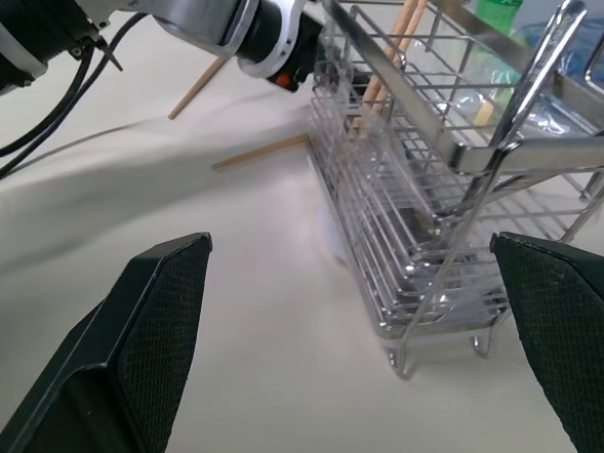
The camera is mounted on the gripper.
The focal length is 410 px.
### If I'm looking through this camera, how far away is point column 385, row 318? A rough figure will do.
23 centimeters

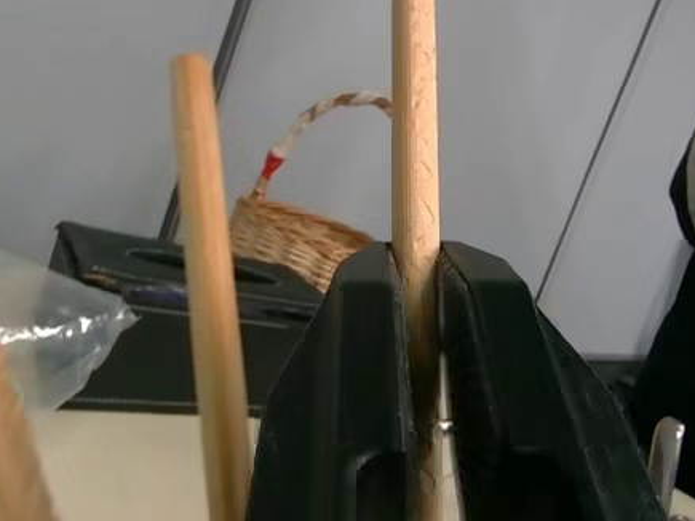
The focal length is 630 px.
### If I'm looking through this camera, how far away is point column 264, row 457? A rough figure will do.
6 centimeters

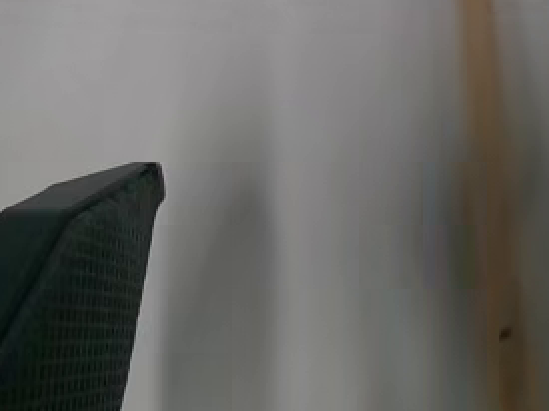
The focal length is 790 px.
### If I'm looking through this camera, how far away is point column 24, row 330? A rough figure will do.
7 centimeters

